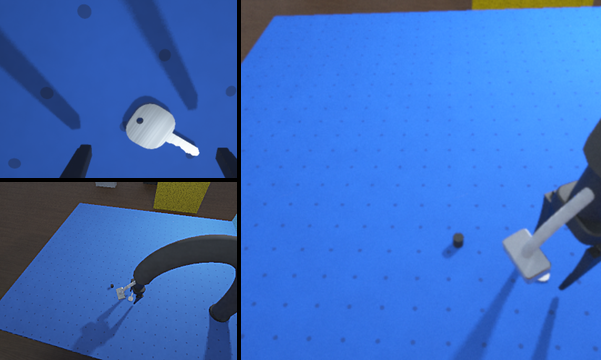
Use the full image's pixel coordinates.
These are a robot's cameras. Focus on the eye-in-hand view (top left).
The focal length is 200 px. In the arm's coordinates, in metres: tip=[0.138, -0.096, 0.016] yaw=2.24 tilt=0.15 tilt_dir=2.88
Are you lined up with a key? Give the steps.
Key: pixel (155, 128)
Where the gripper would land: (150, 140)
Gap right in the image ~ 0.002 m
Gap up in the image ~ 0.007 m
Image right, in the arm's axes = (cos(yaw), sin(yaw)) = (cos(2.24), sin(2.24)) = (-0.620, 0.784)
Image up, in the arm's axes = (-sin(yaw), cos(yaw)) = (-0.784, -0.620)
Move = gap right * image right + gap up * image up = 0.002 * (-0.620, 0.784) + 0.007 * (-0.784, -0.620) = (-0.007, -0.003) m
Goal = tip + move = (0.138, -0.096) + (-0.007, -0.003) = (0.131, -0.099) m
Length of the move = sqrt((-0.007)**2 + (-0.003)**2) = 0.008 m
Lined up (within 0.02 m)? 0.008 < 0.02, so yes
